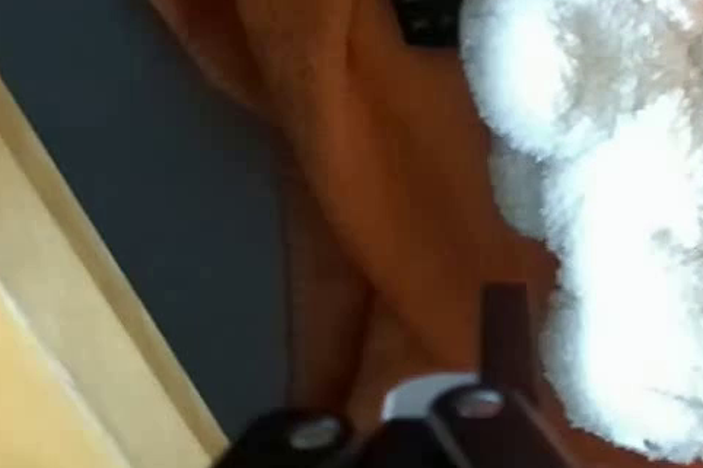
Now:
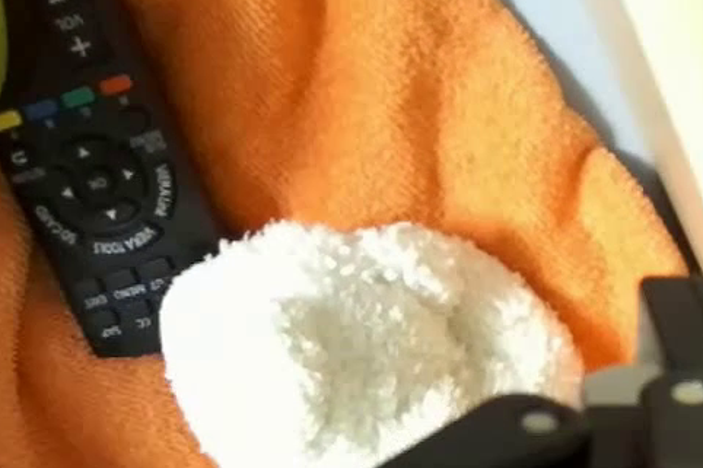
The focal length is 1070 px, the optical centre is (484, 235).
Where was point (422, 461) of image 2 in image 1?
on the gripper
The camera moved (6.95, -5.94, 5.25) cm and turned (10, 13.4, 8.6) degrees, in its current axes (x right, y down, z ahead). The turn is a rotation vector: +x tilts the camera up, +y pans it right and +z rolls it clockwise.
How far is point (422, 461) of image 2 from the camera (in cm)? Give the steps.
Match in image 1: it moves with the camera, so can't triangulate
Depth ≈ 11.2 cm
